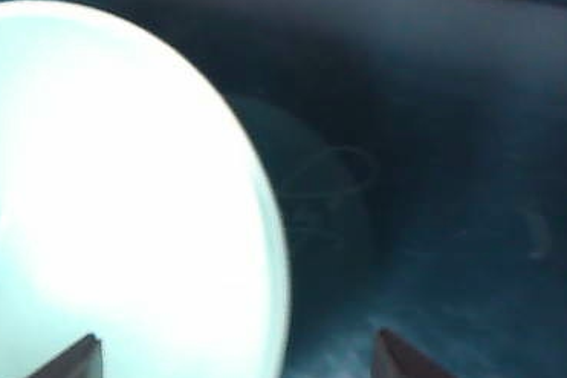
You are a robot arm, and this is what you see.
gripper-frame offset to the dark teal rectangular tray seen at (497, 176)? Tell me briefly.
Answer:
It needs 6.4cm right, 1.4cm up and 5.4cm forward.
